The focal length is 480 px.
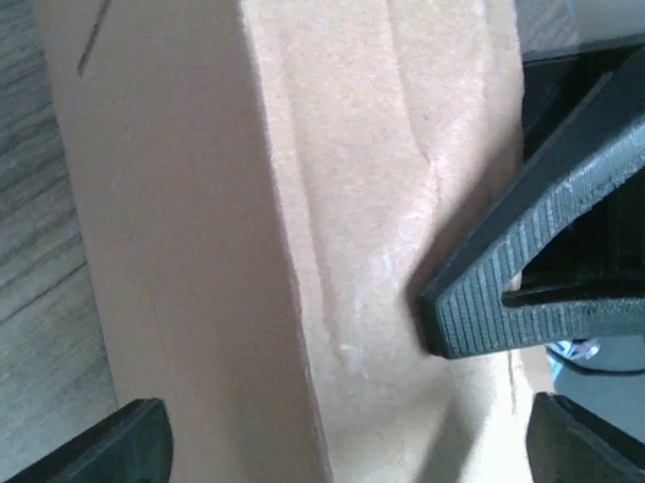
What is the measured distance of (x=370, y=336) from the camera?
8.6 centimetres

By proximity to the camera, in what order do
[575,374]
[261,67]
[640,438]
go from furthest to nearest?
[640,438] > [575,374] > [261,67]

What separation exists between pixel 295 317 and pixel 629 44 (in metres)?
0.098

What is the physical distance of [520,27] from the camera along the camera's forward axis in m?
0.455

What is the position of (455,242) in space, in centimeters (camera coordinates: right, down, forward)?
(2.7, 0.0, 9.7)

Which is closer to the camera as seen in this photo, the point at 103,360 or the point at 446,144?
the point at 446,144

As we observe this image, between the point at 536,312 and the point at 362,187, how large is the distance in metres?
0.044

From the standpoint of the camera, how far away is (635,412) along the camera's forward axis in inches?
19.00

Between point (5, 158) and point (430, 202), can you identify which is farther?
point (5, 158)

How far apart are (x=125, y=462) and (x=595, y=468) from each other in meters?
0.069

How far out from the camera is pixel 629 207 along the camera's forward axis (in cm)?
10.9

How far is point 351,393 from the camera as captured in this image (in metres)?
0.084

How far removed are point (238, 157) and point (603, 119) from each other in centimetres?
7.1

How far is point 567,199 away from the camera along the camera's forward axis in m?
0.088

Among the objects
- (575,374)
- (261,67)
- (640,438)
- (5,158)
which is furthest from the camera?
(640,438)

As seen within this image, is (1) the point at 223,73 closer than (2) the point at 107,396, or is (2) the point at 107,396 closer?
(1) the point at 223,73

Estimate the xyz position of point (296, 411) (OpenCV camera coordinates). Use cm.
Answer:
(-0.5, 3.1, 8.6)

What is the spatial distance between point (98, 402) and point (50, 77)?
151 millimetres

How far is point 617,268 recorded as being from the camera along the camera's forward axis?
0.116 meters

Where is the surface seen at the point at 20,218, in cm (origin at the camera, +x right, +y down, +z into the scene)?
(-13.3, -1.0, 21.7)

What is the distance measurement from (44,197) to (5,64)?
0.062 metres

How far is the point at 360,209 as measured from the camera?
86mm

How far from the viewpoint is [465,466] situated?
97mm
